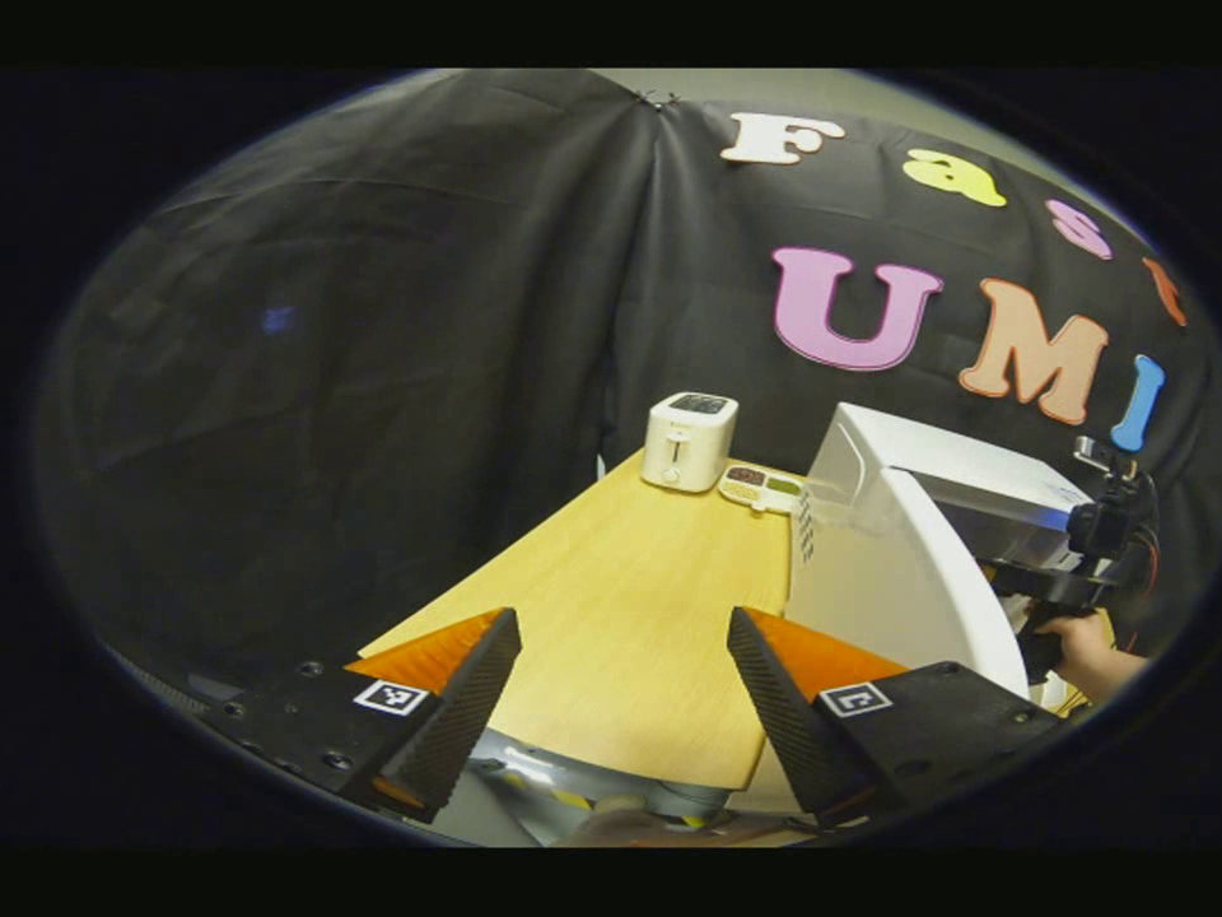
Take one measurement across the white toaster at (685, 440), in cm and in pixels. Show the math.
Real size ≈ 13.3 cm
Edge pixels: (647, 432), (727, 450)
Apparent size = √((727 - 647)² + (450 - 432)²) = 82 px
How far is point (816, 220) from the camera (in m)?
0.571
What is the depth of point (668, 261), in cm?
71.0
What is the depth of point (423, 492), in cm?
55.7
